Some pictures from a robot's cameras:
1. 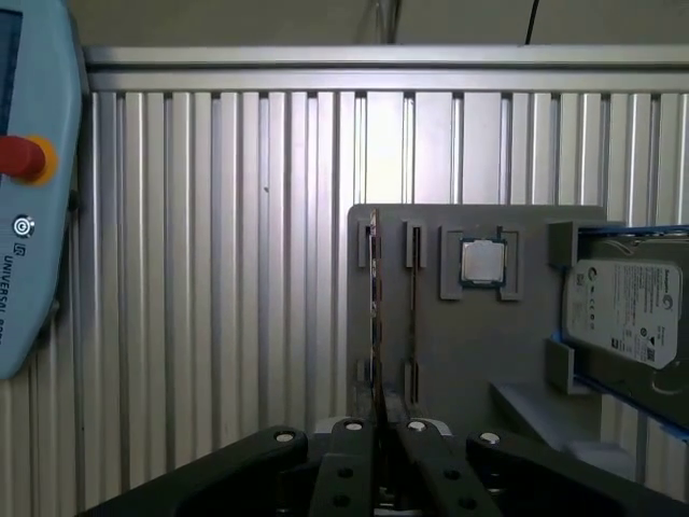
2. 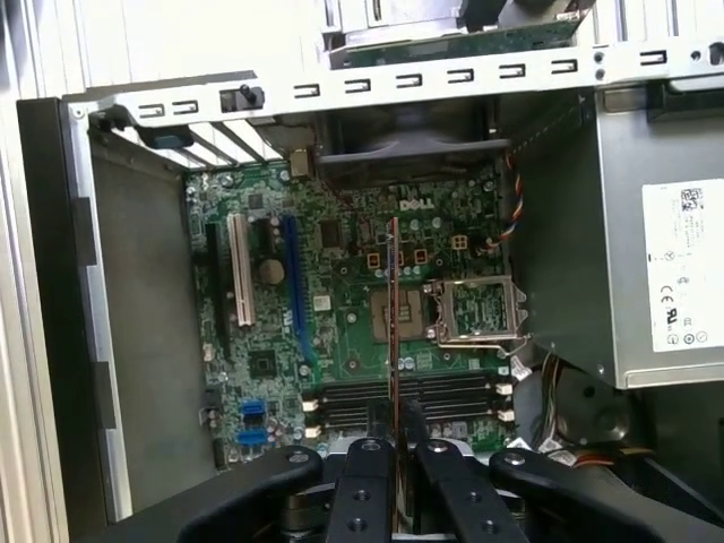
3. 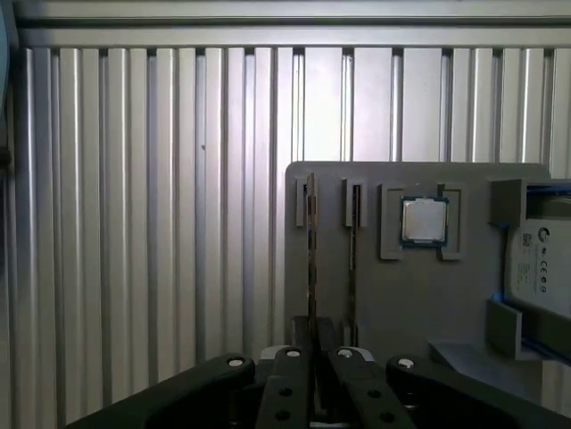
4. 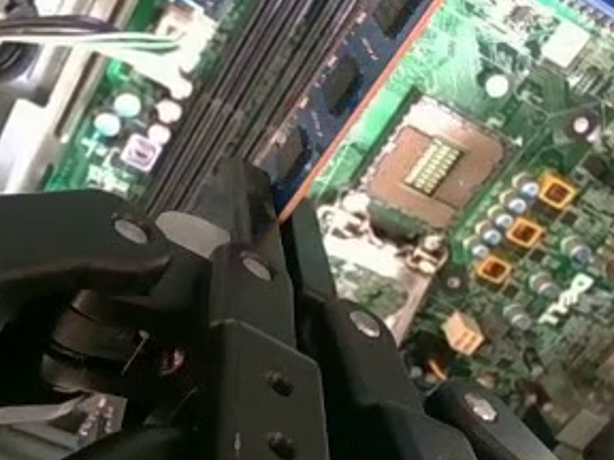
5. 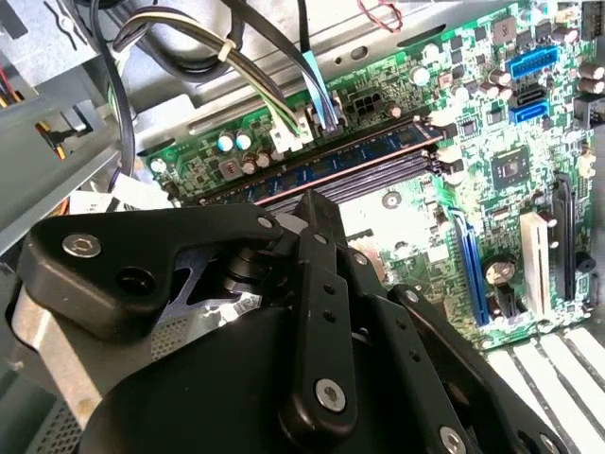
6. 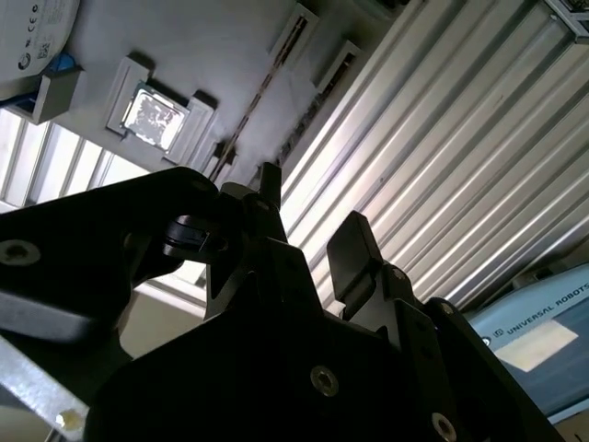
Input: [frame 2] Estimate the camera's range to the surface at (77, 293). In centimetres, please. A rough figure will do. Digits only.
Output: 20
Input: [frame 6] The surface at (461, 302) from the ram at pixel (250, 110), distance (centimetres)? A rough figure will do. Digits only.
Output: 28
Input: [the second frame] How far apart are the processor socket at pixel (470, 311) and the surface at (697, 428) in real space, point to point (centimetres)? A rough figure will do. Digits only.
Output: 17
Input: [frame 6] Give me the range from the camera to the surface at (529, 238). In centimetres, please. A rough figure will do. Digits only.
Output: 33
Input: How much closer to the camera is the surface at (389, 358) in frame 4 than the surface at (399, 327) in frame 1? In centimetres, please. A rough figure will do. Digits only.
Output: 22
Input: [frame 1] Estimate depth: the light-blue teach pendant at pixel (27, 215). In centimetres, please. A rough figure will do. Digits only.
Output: 31
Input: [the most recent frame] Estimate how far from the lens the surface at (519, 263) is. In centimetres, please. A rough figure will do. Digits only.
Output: 35
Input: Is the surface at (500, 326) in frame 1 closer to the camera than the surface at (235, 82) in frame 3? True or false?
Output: false
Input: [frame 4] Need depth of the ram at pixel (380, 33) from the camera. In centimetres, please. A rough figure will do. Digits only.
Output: 15
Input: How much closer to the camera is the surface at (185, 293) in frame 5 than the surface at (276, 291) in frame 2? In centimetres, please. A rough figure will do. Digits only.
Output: 26
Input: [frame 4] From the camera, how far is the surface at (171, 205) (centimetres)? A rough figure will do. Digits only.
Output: 30
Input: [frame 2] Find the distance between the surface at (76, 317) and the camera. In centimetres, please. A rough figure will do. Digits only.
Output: 20
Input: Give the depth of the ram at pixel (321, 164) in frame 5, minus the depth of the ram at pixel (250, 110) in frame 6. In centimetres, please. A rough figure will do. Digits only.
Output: -7
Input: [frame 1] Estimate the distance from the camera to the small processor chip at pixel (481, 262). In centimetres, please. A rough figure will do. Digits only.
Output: 33
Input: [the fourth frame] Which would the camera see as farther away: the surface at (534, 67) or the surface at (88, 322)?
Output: surface at (534, 67)
